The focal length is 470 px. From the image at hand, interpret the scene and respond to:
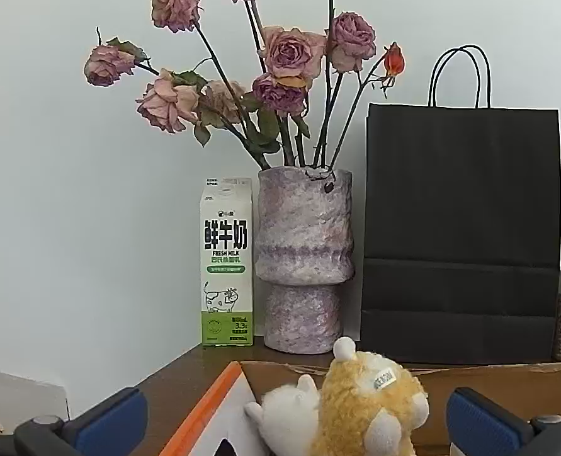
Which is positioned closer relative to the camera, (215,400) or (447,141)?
(215,400)

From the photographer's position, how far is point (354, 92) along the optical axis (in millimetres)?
684

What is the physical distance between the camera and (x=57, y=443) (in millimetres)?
79

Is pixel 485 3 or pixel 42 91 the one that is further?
pixel 42 91

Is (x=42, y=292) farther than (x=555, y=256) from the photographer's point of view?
Yes

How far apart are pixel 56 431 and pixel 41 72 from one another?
940 millimetres

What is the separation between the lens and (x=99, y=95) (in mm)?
804

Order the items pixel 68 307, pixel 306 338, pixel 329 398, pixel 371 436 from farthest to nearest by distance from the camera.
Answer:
pixel 68 307
pixel 306 338
pixel 329 398
pixel 371 436

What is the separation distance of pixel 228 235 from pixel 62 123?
0.45 metres

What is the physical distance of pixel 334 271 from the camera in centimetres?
59.6

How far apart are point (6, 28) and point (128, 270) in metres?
0.65

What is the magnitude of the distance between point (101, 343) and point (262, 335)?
33.8cm

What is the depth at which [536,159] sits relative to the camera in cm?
52.3

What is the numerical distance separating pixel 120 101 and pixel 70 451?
80.5cm

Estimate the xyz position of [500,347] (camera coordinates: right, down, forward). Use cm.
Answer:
(27.6, 14.6, 53.3)

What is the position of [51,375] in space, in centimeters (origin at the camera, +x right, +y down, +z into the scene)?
(-46.9, 28.9, 84.4)

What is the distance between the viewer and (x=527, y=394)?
30.9 centimetres

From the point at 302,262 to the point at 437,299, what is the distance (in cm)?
17.6

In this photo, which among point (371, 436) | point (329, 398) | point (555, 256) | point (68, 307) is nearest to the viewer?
point (371, 436)

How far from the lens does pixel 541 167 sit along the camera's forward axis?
0.52m

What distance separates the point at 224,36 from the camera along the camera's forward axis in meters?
0.74

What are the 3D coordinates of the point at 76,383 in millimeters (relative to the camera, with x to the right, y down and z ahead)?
(-405, 297, 828)

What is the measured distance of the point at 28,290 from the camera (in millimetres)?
852
